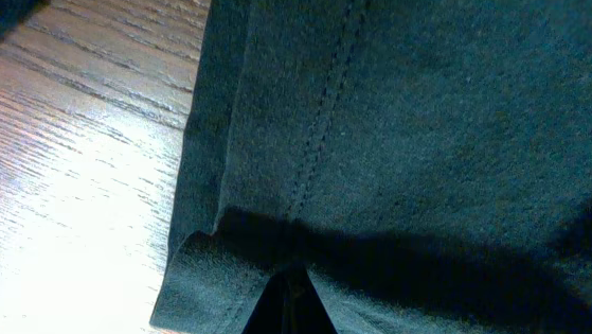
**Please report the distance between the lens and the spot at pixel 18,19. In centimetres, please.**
9.0 centimetres

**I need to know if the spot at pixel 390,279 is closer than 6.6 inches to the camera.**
Yes

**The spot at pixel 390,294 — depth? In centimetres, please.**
10.3 centimetres

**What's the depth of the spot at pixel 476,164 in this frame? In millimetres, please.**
86 millimetres

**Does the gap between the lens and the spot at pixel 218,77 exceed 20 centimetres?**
No

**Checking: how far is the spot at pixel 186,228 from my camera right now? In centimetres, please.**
11.0 centimetres

